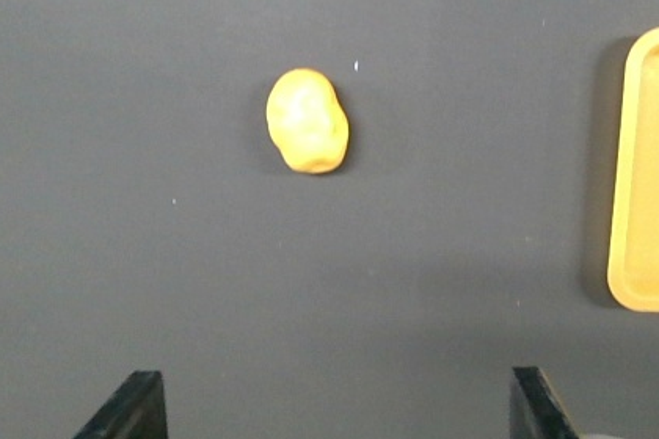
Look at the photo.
The glossy yellow potato: left or right of the hand?

Left

What up/down adjustment of the end effector, in its own frame, centers it on the glossy yellow potato?

Up 3.0 in

How far away along the pointing direction is the glossy yellow potato from the gripper fingertips?

14.5 in

